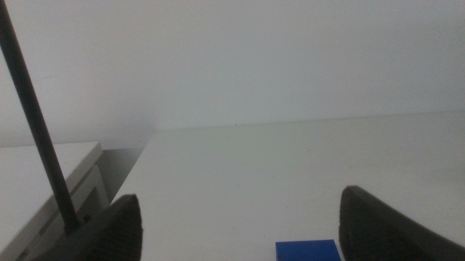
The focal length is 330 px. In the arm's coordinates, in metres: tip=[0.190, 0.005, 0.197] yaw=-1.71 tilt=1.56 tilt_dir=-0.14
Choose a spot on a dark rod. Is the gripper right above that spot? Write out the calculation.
Dark rod: at (9, 40)
Going straight down, the gripper lands: below the image
Offset right in the image ≈ -0.240 m
Offset up in the image ≈ 0.273 m
Image right, in the arm's axes = (cos(yaw), sin(yaw)) = (cos(-1.71), sin(-1.71)) = (-0.139, -0.990)
Image up, in the arm's axes = (-sin(yaw), cos(yaw)) = (0.990, -0.139)
Move = offset right × image right + offset up × image up = -0.240 × (-0.139, -0.990) + 0.273 × (0.990, -0.139) = (0.304, 0.200) m
Goal = tip + move = (0.190, 0.005) + (0.304, 0.200) = (0.494, 0.205) m
Distance to move = √(0.304² + 0.200²) = 0.364 m
Lined up (within 0.02 m)? 0.364 ≥ 0.02, so no
